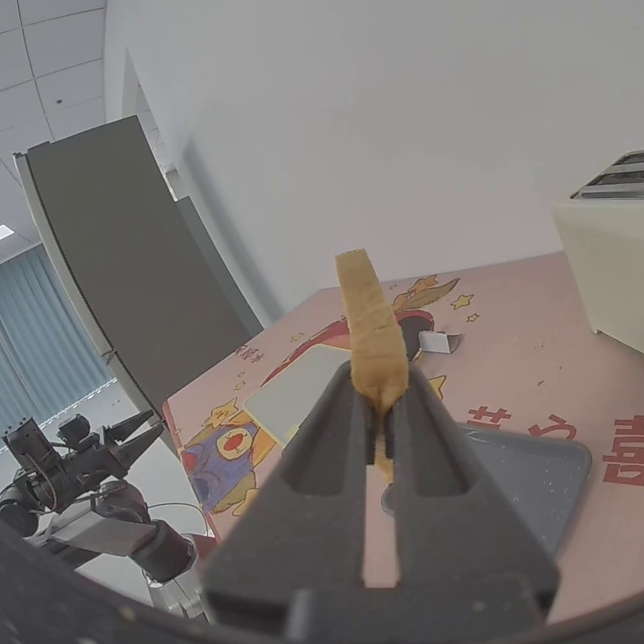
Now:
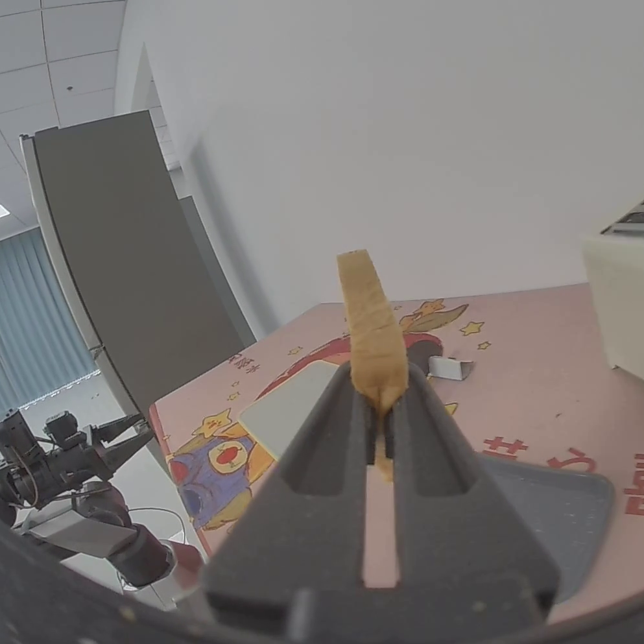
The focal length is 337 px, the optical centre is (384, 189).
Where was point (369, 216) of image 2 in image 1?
[358, 200]
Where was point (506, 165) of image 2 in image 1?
[483, 139]
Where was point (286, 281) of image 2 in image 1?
[286, 270]
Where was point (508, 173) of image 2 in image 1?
[486, 148]
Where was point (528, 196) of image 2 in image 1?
[507, 169]
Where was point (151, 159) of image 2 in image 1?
[145, 165]
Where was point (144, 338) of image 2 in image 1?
[153, 338]
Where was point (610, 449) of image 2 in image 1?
[590, 415]
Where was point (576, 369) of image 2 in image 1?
[558, 336]
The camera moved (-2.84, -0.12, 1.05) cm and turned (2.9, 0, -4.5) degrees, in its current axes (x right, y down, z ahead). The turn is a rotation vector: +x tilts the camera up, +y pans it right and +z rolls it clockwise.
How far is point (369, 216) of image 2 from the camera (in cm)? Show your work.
Match in image 1: (358, 200)
Lens distortion: small
Corrected for the turn = (358, 200) rotated by (-2.9, 0, 4.5) degrees = (356, 215)
Parallax in x = 356 - 369 = -13 px
Pixels from centre = 356 - 384 = -28 px
Depth = (focal length · move right - pixels from centre · move ahead) / parallax = (337 · (-2.84) - (-28) · 1.05) / (-13) = (-957.08 - (-29.4)) / (-13) = -927.68 / (-13) = 71.4 cm
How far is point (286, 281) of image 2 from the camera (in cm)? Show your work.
Match in image 1: (286, 270)
Lens distortion: small
Corrected for the turn = (286, 270) rotated by (-2.9, 0, 4.5) degrees = (278, 280)
Parallax in x = 278 - 286 = -8 px, too small to triangulate
Depth ≈ 105.0 cm
